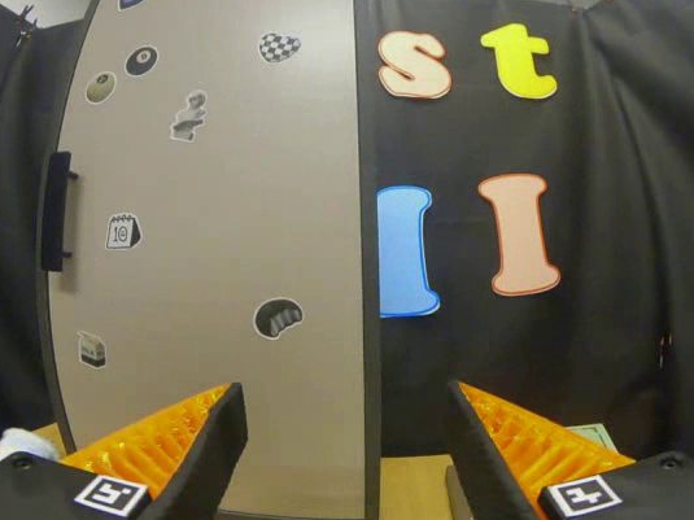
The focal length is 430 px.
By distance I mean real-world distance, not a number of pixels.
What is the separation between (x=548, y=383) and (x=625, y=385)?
206 millimetres

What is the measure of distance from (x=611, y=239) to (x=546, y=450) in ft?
2.768

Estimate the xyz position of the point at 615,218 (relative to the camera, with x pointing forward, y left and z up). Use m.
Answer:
(0.754, -0.576, 0.085)

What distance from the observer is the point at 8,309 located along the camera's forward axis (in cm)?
79.2

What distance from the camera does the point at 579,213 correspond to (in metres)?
0.833

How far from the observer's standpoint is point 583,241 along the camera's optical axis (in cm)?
82.6

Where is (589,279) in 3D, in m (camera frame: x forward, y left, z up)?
(0.808, -0.534, -0.062)

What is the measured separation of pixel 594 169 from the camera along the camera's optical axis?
0.791 metres

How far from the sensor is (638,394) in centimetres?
65.8

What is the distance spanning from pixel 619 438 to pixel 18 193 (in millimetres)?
1558

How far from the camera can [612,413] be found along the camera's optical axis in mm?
700

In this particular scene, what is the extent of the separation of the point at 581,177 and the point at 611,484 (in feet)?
3.051

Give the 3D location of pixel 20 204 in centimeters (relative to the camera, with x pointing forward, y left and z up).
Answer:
(82.5, 84.8, 13.5)

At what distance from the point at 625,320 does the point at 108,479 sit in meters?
0.915

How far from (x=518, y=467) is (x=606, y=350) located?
0.846 meters

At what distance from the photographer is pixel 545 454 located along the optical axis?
9.9 centimetres

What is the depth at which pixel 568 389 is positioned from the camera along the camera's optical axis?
2.675ft

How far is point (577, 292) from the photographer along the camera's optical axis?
2.731ft
